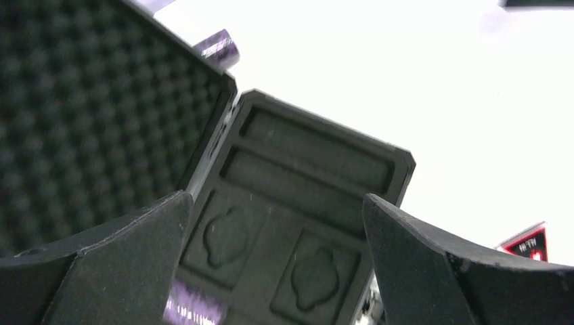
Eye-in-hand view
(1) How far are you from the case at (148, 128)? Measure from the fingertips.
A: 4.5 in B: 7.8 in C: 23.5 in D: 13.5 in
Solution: B: 7.8 in
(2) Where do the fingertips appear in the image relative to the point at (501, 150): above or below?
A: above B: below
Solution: B: below
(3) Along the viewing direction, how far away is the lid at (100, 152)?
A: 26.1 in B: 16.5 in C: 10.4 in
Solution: C: 10.4 in
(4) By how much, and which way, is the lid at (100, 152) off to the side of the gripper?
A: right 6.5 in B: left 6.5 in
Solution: B: left 6.5 in
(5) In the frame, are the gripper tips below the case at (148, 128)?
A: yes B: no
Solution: A: yes
